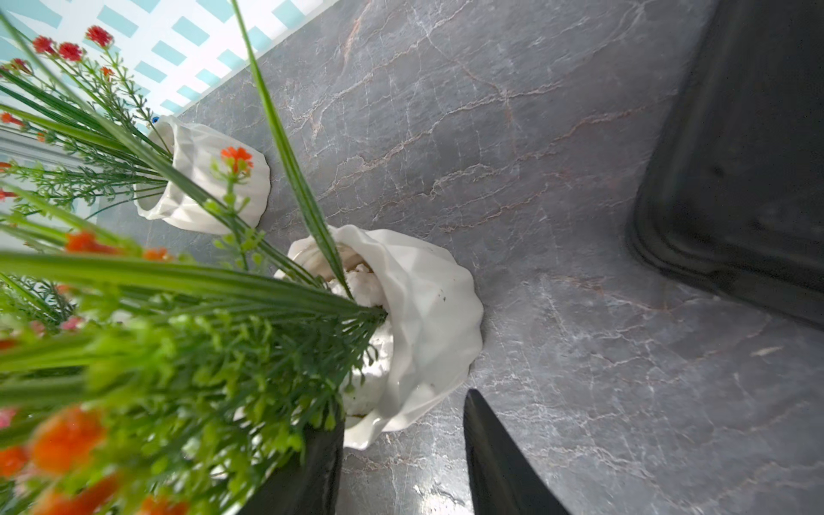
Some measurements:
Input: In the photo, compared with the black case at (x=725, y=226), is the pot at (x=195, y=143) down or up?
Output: up
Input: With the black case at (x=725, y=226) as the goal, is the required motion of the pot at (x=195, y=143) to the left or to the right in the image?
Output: right
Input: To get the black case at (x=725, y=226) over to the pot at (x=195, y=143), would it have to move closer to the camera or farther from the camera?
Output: farther
